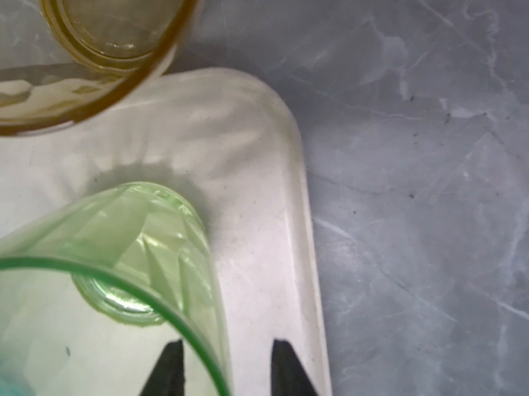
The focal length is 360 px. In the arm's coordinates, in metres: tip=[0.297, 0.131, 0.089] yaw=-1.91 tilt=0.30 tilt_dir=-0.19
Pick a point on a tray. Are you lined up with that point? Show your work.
Tray: pixel (203, 133)
Where the gripper would land: (226, 239)
Offset right in the picture ≈ -0.011 m
Offset up in the picture ≈ 0.046 m
Picture right, in the arm's axes = (cos(yaw), sin(yaw)) = (cos(-1.91), sin(-1.91)) = (-0.333, -0.943)
Picture up, in the arm's axes = (-sin(yaw), cos(yaw)) = (0.943, -0.333)
Move = offset right · picture right + offset up · picture up = -0.011 · (-0.333, -0.943) + 0.046 · (0.943, -0.333) = (0.047, -0.005) m
Target = tip + move = (0.297, 0.131) + (0.047, -0.005) = (0.344, 0.126) m
Distance to move = √(0.047² + (-0.005)²) = 0.047 m
Lined up (within 0.02 m)? 0.047 ≥ 0.02, so no
